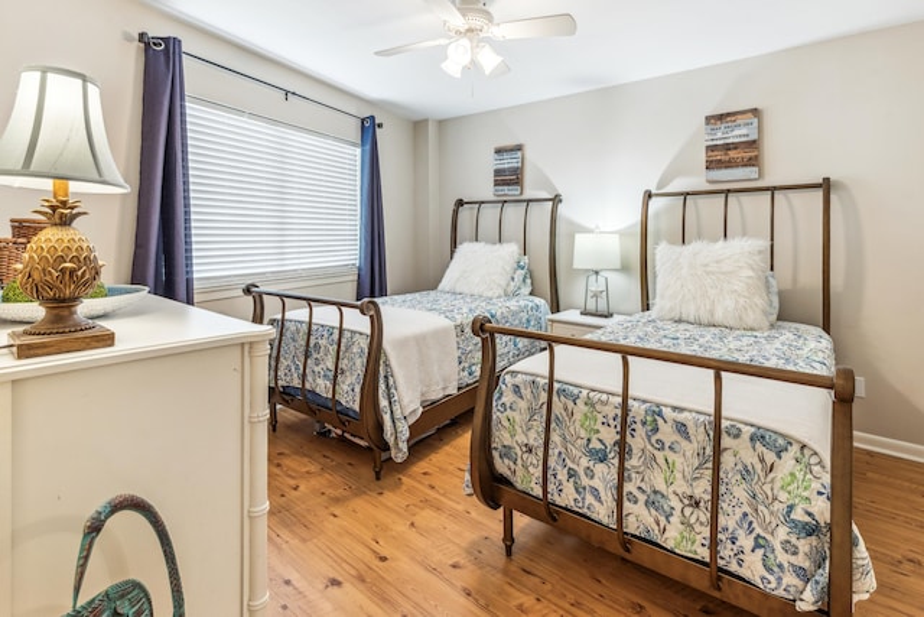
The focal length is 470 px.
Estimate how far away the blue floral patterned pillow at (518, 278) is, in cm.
381.6
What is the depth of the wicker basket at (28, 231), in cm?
121.5
